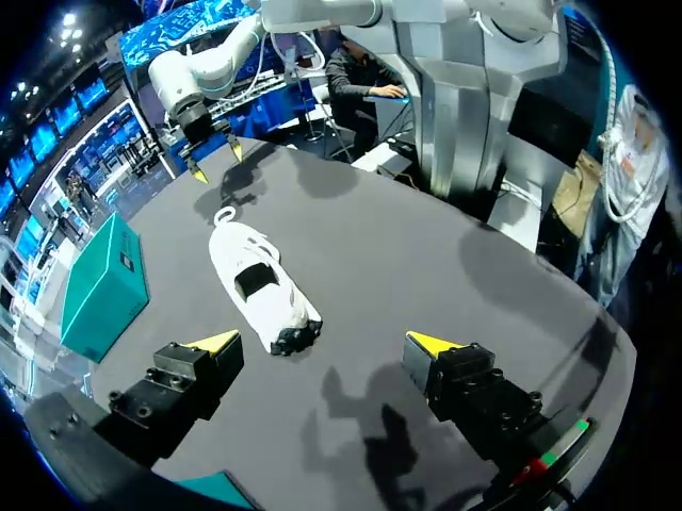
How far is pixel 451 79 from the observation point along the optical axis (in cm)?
39.7

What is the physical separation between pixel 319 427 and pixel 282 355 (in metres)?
0.116

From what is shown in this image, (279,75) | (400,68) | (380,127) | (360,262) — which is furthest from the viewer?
(279,75)

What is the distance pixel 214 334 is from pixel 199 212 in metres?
0.399

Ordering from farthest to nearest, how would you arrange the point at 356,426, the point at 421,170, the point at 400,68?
the point at 421,170
the point at 400,68
the point at 356,426

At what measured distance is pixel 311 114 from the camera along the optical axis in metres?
2.712

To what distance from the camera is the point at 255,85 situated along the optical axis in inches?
81.90

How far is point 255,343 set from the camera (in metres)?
0.311

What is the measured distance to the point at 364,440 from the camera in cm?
20.5

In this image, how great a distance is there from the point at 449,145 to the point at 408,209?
0.353 meters

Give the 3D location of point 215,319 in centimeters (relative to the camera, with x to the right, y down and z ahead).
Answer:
(-20.7, 11.4, 34.5)

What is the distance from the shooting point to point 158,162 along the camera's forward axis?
3.806 meters

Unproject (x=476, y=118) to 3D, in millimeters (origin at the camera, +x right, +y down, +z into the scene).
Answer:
(413, -394, 466)

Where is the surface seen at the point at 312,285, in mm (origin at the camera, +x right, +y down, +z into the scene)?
(-34, 49, 357)

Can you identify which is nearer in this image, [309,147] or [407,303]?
[407,303]

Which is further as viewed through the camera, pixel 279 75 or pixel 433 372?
pixel 279 75

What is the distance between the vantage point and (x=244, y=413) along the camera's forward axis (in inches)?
9.55

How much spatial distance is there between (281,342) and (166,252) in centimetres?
47.5

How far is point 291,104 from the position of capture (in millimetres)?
2395

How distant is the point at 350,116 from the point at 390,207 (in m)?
1.351

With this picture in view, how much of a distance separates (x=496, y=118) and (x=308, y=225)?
622 millimetres

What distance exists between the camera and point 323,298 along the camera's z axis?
34.0 centimetres
